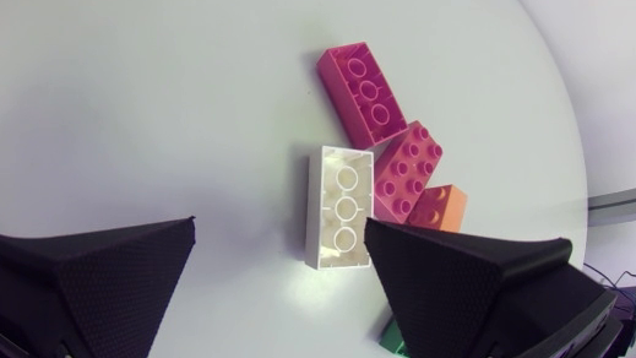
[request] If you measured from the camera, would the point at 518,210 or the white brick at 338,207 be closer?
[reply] the white brick at 338,207
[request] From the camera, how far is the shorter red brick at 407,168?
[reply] 0.160m
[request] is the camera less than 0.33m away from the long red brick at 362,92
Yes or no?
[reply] yes
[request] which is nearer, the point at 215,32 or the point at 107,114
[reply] the point at 107,114
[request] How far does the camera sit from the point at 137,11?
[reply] 0.129m
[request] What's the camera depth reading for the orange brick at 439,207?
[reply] 0.162m
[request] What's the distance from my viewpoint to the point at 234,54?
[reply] 0.152m
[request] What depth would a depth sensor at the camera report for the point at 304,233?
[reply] 0.156m
